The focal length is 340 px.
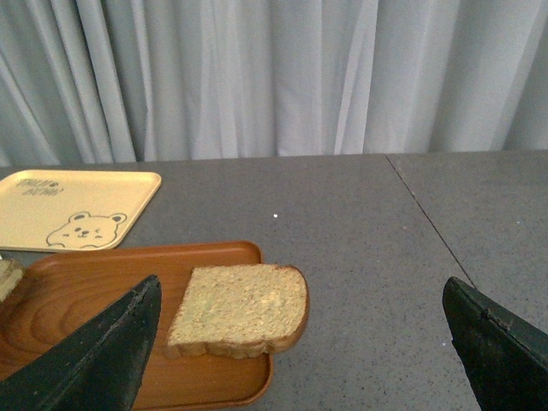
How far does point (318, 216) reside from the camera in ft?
1.79

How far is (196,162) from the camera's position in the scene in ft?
2.35

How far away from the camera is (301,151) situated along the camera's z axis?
0.71 meters

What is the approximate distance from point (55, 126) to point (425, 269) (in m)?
0.73

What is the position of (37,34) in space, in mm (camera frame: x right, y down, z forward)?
(-411, -304, 586)

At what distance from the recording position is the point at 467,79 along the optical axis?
654 mm

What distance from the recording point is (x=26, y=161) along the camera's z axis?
719 millimetres

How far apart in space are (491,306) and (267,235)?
429 millimetres

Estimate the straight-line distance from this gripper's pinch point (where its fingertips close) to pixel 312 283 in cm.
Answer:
33.4

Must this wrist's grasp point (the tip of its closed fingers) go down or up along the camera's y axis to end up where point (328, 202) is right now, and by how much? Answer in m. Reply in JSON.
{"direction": "up", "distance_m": 0.034}

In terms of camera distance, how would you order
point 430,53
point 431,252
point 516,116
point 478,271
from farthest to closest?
point 516,116 → point 430,53 → point 431,252 → point 478,271

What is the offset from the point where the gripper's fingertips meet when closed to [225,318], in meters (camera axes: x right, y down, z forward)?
(-0.058, 0.090, 0.251)

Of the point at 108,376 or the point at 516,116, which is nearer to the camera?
the point at 108,376

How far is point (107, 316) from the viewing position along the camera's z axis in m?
0.08

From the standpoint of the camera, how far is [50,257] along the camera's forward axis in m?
0.45

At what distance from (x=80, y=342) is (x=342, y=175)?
616 mm

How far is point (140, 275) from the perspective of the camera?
1.439 ft

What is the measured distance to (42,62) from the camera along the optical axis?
2.020 ft

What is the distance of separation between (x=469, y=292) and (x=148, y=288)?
8.5 centimetres

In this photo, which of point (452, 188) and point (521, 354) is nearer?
point (521, 354)

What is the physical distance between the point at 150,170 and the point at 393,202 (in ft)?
1.54

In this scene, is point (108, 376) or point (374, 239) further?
point (374, 239)

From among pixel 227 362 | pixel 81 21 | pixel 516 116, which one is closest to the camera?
pixel 227 362

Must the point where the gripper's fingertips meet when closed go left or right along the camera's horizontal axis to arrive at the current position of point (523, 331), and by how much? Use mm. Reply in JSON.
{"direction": "right", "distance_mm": 47}

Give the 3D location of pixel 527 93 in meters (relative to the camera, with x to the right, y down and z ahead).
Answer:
(0.514, -0.235, 0.685)

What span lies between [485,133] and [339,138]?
12.06 inches

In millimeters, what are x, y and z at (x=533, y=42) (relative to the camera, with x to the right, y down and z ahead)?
(469, -303, 614)
